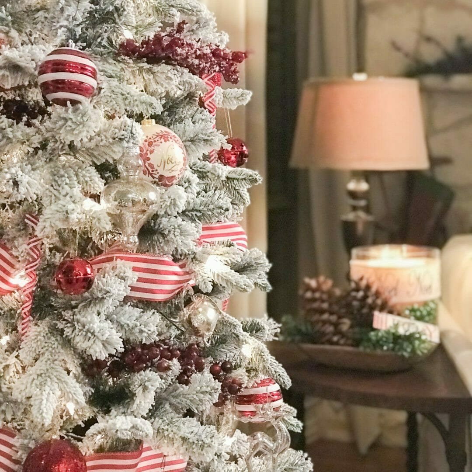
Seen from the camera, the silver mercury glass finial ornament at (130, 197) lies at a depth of 4.1 feet.
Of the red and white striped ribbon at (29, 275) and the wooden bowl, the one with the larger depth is the wooden bowl.
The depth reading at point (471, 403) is 5.8 feet.
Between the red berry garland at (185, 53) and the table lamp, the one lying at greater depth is the table lamp.
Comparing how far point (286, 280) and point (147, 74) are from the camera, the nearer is point (147, 74).
